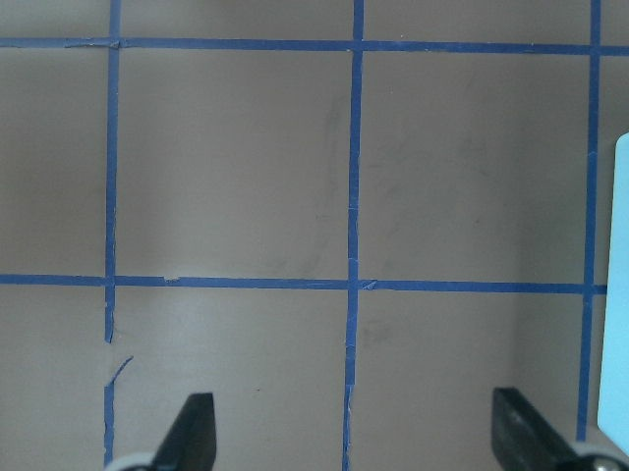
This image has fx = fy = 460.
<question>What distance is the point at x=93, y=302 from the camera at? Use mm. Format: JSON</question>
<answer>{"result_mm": 465}</answer>
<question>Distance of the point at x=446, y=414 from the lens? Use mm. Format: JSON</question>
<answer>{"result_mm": 466}</answer>
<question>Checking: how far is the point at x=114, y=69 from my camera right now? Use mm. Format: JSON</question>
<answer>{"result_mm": 455}</answer>
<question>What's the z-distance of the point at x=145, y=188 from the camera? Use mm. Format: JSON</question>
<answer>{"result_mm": 460}</answer>
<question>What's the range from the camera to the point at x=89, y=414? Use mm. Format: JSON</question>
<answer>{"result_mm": 470}</answer>
